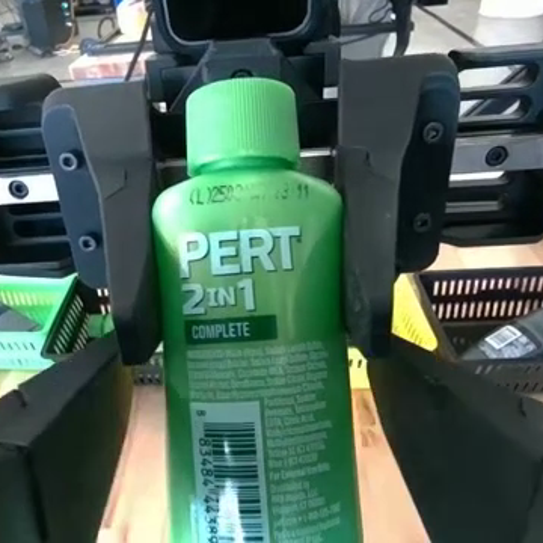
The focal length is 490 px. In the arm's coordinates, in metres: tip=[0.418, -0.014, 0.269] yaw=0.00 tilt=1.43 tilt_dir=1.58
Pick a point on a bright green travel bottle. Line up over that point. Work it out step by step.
Bright green travel bottle: pixel (245, 219)
Going straight down, the gripper lands at: (255, 360)
Offset right in the picture ≈ -0.001 m
Offset up in the picture ≈ -0.008 m, ignoring height (the point only appears above the landing spot because of the viewpoint)
Picture right, in the arm's axes = (cos(yaw), sin(yaw)) = (cos(0.00), sin(0.00)) = (1.000, 0.000)
Picture up, in the arm's axes = (-sin(yaw), cos(yaw)) = (0.000, 1.000)
Move = offset right * picture right + offset up * picture up = -0.001 * (1.000, 0.000) + (-0.008) * (0.000, 1.000) = (-0.001, -0.008) m
Target = tip + move = (0.418, -0.014) + (-0.001, -0.008) = (0.417, -0.022) m
Distance to move = sqrt((-0.001)^2 + (-0.008)^2) = 0.008 m
Lined up already (within 0.02 m)? 0.008 < 0.02, so yes
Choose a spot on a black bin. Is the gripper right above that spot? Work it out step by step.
Black bin: pixel (472, 299)
Going straight down, the gripper lands at: (255, 360)
Offset right in the picture ≈ 0.217 m
Offset up in the picture ≈ 0.292 m
Picture right, in the arm's axes = (cos(yaw), sin(yaw)) = (cos(0.00), sin(0.00)) = (1.000, 0.000)
Picture up, in the arm's axes = (-sin(yaw), cos(yaw)) = (0.000, 1.000)
Move = offset right * picture right + offset up * picture up = 0.217 * (1.000, 0.000) + 0.292 * (0.000, 1.000) = (0.217, 0.292) m
Target = tip + move = (0.418, -0.014) + (0.217, 0.292) = (0.635, 0.278) m
Distance to move = sqrt(0.217^2 + 0.292^2) = 0.364 m
Lined up (within 0.02 m)? 0.364 >= 0.02, so no
